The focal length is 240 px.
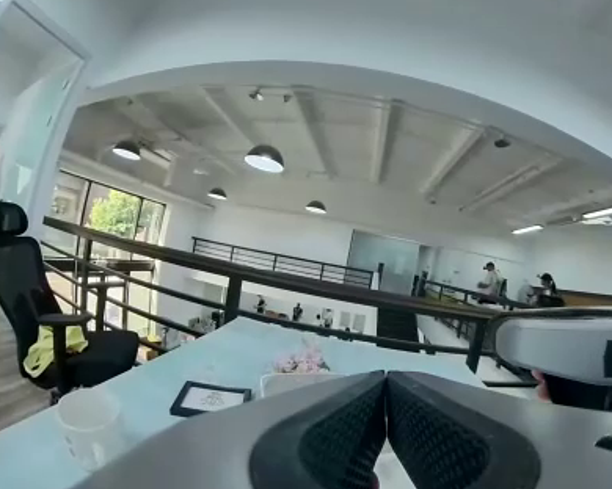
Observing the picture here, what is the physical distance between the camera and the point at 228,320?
1248 millimetres

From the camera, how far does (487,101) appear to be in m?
1.03

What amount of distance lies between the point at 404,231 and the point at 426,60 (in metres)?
5.11

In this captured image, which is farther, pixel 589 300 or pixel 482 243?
pixel 482 243

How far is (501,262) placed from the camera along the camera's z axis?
4.98 metres

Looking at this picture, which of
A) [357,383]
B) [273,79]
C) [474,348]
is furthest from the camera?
[273,79]

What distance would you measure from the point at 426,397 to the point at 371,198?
253.73 inches

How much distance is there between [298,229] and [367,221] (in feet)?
6.09

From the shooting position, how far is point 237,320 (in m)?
1.09

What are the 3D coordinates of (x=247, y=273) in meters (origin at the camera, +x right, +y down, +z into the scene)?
(-0.301, 0.144, 1.243)

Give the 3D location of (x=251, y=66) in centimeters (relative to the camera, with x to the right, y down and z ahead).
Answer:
(-42.6, -117.5, 145.3)

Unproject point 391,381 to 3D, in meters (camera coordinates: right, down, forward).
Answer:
(0.035, 0.063, 0.092)

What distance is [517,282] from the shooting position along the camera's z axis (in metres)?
4.72

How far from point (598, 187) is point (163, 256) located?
6747 millimetres

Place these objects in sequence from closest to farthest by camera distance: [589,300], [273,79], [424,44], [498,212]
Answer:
[424,44]
[273,79]
[589,300]
[498,212]

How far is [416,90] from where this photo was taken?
1.22m

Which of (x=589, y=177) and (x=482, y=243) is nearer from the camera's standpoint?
(x=589, y=177)

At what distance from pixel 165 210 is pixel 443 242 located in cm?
776.0

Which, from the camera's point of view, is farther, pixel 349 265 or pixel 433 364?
pixel 349 265

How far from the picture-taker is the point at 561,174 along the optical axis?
2.79 meters

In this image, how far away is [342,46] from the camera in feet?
4.14

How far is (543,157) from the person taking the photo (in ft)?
9.05

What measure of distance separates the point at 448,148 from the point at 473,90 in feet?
12.16
